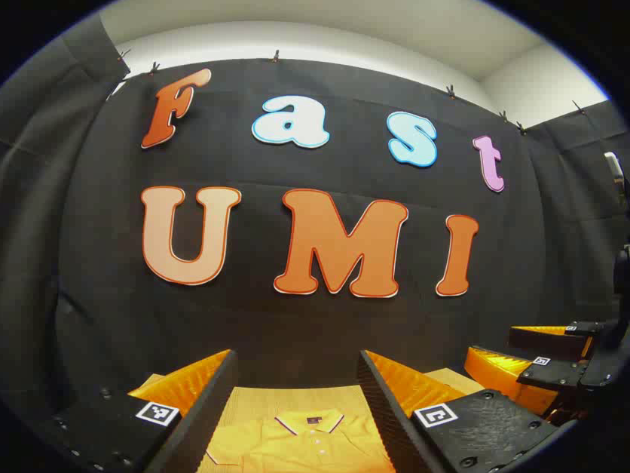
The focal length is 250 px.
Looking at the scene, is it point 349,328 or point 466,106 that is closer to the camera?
point 349,328

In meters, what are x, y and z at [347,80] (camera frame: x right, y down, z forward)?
(0.139, -0.699, 0.759)

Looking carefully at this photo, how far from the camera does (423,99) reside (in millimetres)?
795

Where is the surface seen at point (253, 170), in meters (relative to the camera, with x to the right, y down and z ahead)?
(-0.180, -0.228, 0.682)

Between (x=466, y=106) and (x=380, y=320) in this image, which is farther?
(x=466, y=106)

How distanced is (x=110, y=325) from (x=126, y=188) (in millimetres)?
544

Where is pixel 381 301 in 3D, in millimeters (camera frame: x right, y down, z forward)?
(208, 223, 697)

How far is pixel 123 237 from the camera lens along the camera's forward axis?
1.993 feet

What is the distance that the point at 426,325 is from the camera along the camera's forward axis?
717 millimetres

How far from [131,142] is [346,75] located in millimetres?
880

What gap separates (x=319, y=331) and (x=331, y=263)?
0.776 ft

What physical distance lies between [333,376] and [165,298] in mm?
617

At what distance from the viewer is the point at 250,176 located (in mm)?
679

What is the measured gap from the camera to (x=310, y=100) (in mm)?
727

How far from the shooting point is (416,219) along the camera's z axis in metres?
0.731

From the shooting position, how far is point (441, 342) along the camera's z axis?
2.388ft

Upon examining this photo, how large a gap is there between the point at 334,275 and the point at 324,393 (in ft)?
1.528

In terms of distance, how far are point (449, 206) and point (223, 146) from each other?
78.8cm

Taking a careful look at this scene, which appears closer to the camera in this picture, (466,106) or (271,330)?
(271,330)

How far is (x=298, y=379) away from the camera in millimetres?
660

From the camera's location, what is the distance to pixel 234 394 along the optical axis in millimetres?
580
